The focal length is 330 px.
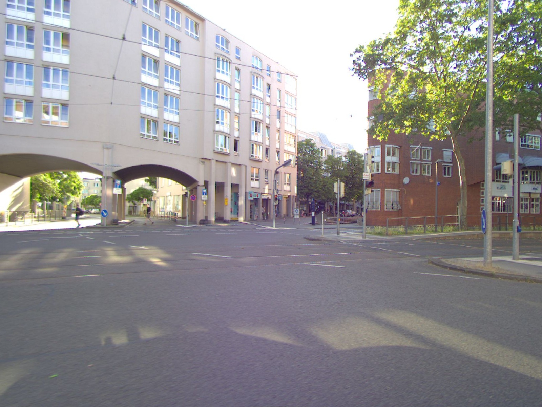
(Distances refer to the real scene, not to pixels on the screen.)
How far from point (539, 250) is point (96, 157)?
1135 inches

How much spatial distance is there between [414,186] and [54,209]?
4909cm

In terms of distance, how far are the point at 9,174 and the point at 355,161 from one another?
6072 cm

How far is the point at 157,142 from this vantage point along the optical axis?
31095 mm

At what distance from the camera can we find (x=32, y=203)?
40164 millimetres

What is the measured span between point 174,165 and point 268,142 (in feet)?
48.7

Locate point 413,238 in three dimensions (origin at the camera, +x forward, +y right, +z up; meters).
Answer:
(17.11, 7.37, -1.74)

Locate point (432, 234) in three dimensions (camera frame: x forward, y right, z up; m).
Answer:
(18.74, 9.19, -1.69)

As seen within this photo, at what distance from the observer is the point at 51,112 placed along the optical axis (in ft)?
90.0

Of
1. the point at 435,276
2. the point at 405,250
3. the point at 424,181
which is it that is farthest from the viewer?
the point at 424,181

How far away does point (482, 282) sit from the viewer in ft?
21.8

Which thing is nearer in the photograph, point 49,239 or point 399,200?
point 49,239

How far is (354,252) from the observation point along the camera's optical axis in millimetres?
11179

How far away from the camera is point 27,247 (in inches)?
431

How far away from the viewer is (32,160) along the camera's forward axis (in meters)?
31.0

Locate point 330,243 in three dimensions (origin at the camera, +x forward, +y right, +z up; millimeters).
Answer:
(13915, 2513, -1595)

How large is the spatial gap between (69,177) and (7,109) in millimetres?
35227

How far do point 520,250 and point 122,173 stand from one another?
3342 cm

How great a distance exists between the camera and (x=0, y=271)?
7120 millimetres

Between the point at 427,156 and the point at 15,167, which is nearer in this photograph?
the point at 15,167

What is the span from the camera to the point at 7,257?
8856 millimetres

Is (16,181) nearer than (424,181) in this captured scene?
Yes

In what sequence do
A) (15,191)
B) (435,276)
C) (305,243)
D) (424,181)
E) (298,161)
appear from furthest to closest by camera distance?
(298,161) > (424,181) > (15,191) > (305,243) > (435,276)
